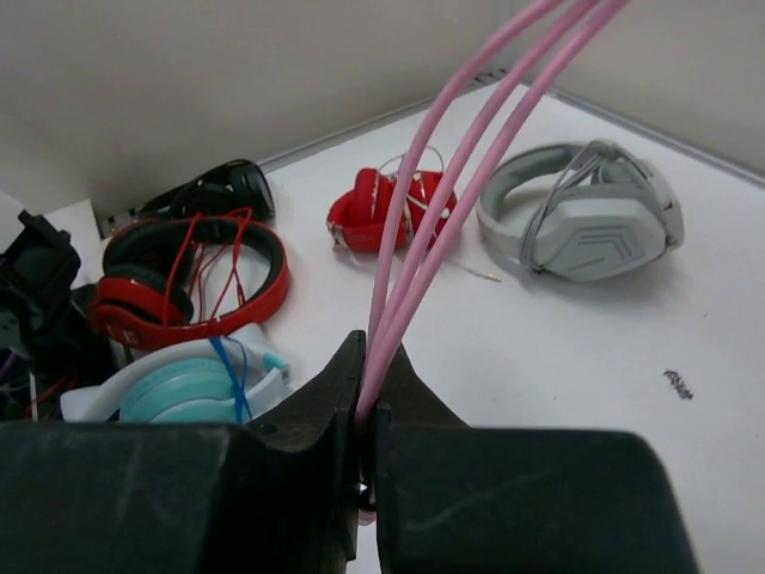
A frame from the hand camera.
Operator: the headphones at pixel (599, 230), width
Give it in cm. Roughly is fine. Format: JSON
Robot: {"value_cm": 18}
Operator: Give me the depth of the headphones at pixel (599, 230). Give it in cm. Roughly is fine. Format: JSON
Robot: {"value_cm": 41}
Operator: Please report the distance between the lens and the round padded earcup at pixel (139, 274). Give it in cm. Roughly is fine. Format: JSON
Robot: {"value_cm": 42}
